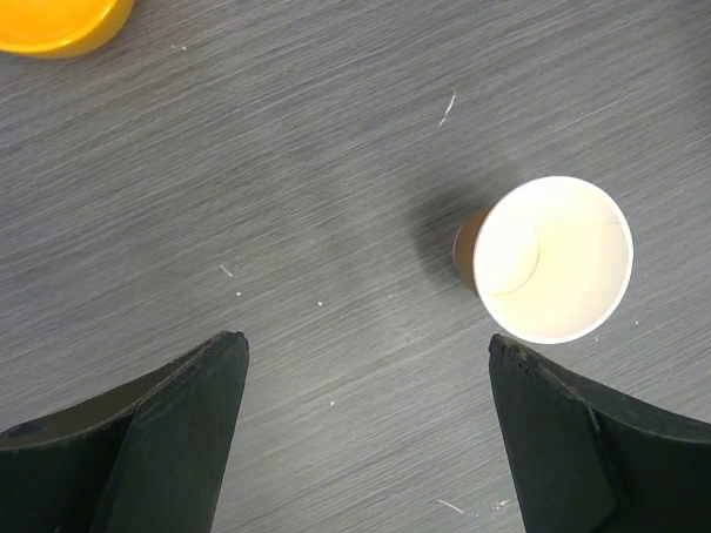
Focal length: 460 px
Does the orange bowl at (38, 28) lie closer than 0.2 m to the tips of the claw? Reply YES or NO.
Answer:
NO
